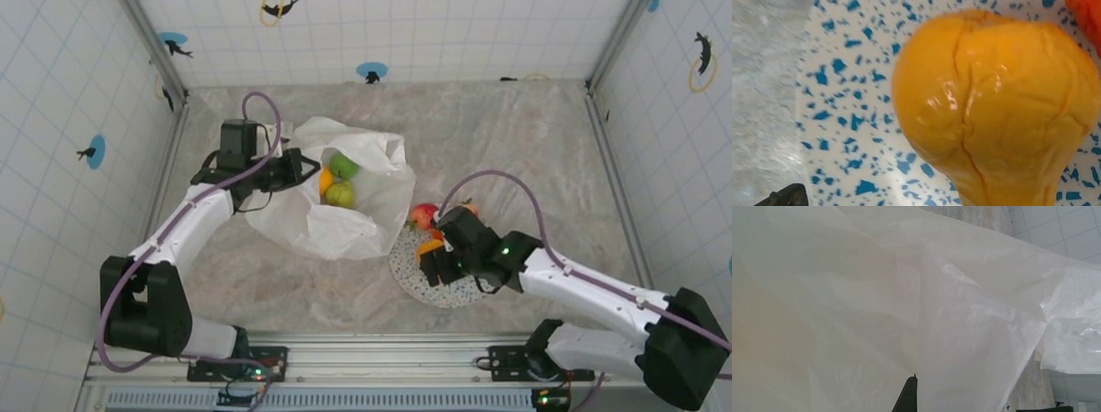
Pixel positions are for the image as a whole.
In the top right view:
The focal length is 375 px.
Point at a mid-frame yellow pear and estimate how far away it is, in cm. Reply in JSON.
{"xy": [994, 115], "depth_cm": 10.2}
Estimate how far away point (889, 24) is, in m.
0.17
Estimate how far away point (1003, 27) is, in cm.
10.4
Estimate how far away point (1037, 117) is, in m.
0.10
